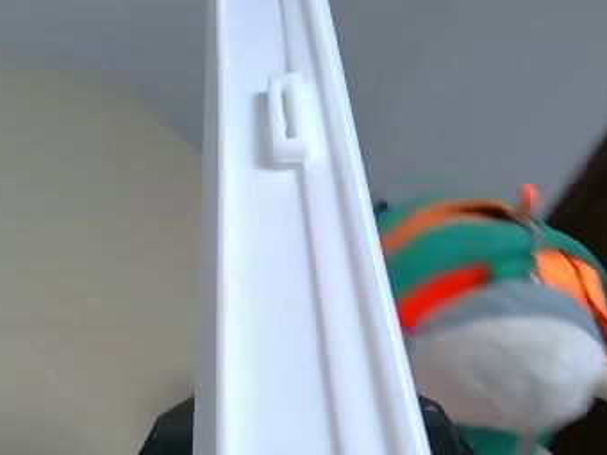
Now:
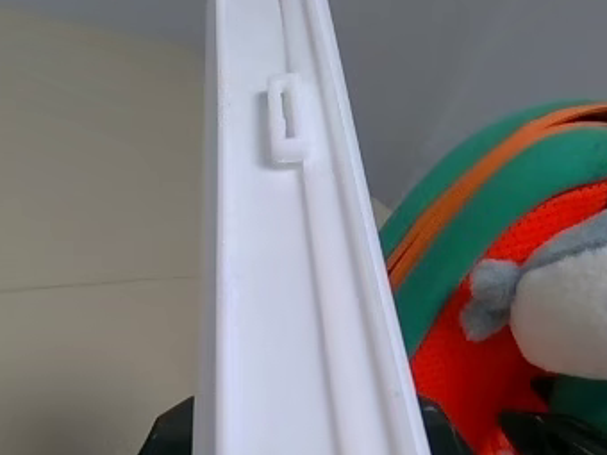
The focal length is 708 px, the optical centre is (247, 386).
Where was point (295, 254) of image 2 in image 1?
moved
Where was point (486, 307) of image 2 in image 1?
hidden
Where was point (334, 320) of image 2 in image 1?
moved
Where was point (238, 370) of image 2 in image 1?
moved
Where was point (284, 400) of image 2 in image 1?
moved
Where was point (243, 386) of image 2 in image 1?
moved
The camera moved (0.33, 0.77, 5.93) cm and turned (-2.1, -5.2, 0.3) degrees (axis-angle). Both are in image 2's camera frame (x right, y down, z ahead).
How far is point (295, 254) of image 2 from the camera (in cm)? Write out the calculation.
Same point in image 1: it moved, so can't triangulate
Depth ~ 9.7 cm
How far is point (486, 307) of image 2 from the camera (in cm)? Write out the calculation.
Same point in image 1: hidden, so can't triangulate
Depth ~ 28.8 cm
